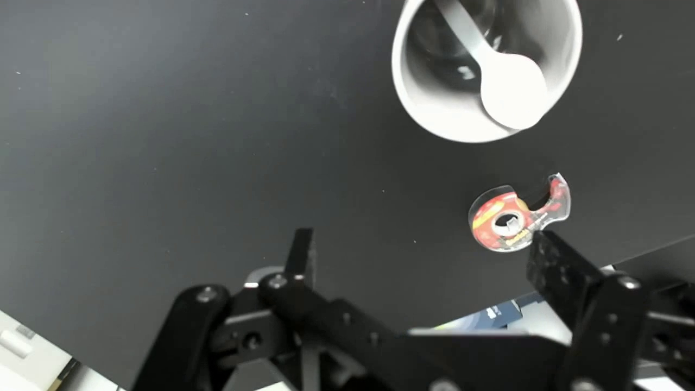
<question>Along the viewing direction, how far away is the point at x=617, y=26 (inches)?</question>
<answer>Somewhere near 11.5 inches.</answer>
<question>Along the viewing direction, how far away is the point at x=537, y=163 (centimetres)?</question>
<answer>Somewhere near 35.8 centimetres.</answer>
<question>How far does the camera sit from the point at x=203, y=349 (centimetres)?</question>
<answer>I'd say 8.9 centimetres.</answer>
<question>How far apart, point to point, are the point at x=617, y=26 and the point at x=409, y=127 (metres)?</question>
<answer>0.167 metres</answer>
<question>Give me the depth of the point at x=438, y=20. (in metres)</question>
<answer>The point at x=438, y=20 sits about 0.299 metres away.</answer>
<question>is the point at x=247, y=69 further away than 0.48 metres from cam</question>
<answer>No.</answer>
